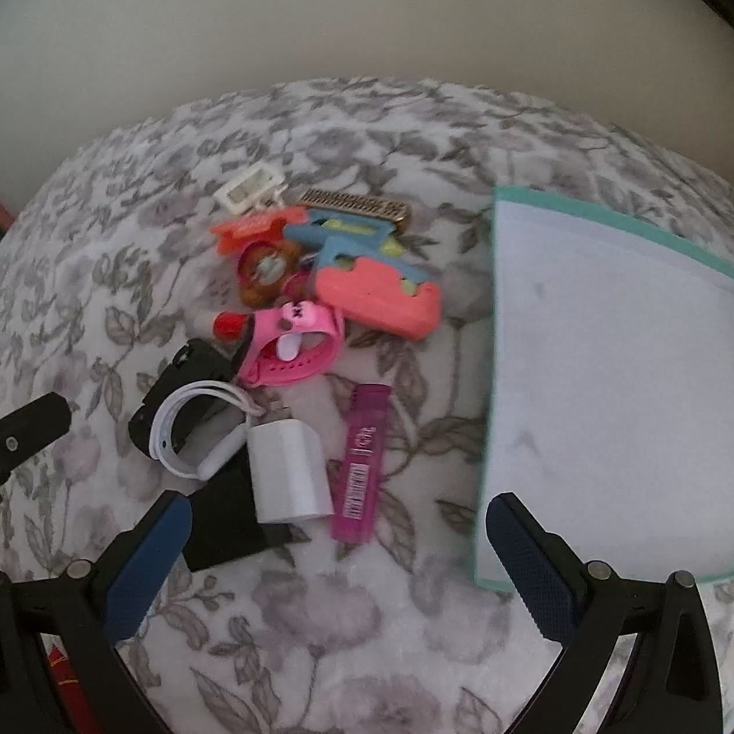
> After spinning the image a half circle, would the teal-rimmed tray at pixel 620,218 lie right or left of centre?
left
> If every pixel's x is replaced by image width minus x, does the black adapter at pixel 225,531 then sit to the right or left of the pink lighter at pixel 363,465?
right
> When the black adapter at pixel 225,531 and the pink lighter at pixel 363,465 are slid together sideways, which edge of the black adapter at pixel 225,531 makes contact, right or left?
right
